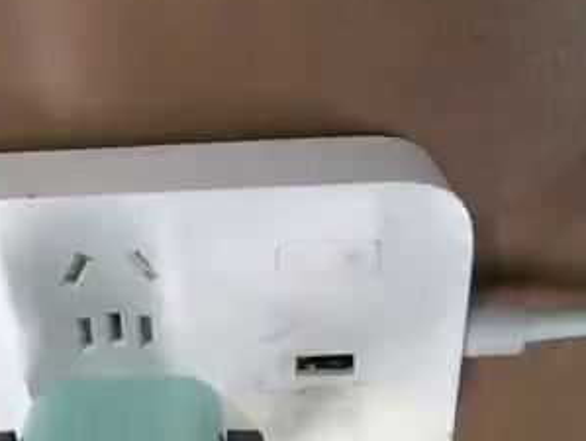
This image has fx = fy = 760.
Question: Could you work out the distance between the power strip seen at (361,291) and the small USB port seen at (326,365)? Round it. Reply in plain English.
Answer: The Euclidean distance from the power strip seen at (361,291) to the small USB port seen at (326,365) measures 2 centimetres.

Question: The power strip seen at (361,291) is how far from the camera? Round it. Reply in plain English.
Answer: Relative to the camera, the power strip seen at (361,291) sits at a depth of 16 centimetres.

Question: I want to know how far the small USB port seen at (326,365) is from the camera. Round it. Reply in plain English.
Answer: From the viewpoint of this photo, the small USB port seen at (326,365) is 16 centimetres away.

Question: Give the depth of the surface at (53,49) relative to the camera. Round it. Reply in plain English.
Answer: Seen from the camera, the surface at (53,49) lies at a depth of 16 centimetres.

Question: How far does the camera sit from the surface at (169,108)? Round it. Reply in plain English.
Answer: The depth of the surface at (169,108) is 17 centimetres.

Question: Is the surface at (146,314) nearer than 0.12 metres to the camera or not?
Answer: Nope

